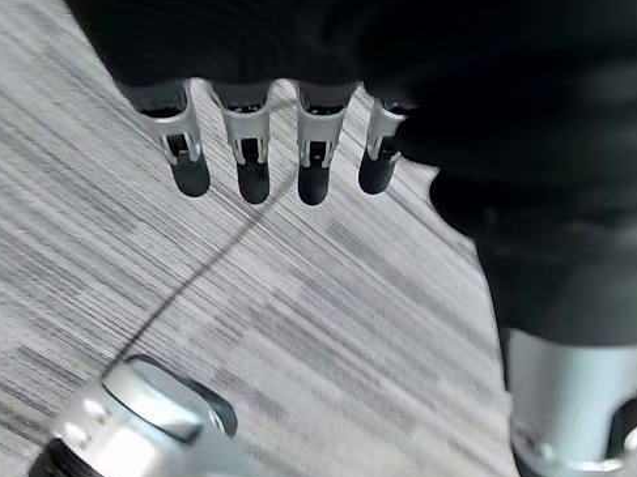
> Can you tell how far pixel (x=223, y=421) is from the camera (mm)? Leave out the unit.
571
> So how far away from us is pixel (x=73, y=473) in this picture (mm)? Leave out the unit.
244
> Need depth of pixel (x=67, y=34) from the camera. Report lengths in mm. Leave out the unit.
636
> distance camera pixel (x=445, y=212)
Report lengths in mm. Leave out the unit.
66
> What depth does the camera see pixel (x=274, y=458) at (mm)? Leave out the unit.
600
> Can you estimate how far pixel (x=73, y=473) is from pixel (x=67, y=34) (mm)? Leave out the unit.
631
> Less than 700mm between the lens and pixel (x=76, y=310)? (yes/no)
Yes.
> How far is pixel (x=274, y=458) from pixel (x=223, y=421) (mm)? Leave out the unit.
106
